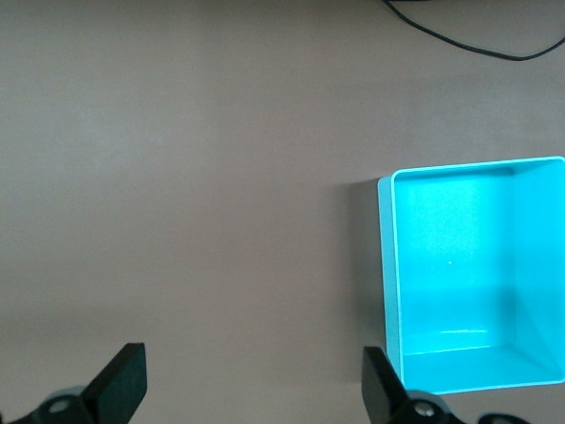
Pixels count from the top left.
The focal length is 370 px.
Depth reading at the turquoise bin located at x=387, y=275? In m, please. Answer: 0.563 m
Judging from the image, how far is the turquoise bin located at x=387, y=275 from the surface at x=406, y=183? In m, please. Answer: 0.148 m
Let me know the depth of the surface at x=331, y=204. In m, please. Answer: 0.587 m
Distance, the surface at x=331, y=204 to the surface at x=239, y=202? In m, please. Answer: 0.146 m
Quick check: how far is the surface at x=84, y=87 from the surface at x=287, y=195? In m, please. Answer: 0.352 m
